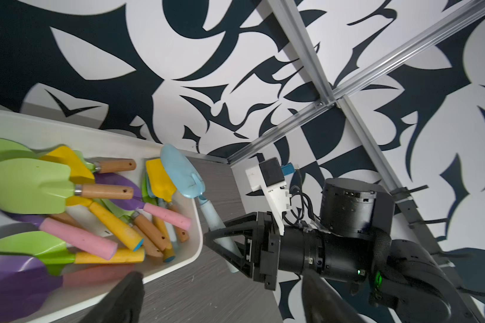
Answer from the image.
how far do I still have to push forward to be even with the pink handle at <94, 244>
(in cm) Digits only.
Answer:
14.7
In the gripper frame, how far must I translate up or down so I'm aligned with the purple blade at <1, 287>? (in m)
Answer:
down by 0.130
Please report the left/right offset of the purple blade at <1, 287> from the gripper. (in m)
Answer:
left by 0.251
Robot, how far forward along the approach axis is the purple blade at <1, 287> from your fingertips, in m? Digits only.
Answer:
0.086
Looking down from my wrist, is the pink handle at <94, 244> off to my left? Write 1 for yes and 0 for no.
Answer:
1
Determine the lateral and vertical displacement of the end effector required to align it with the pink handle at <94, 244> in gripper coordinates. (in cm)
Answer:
left by 17.7 / down by 12.9
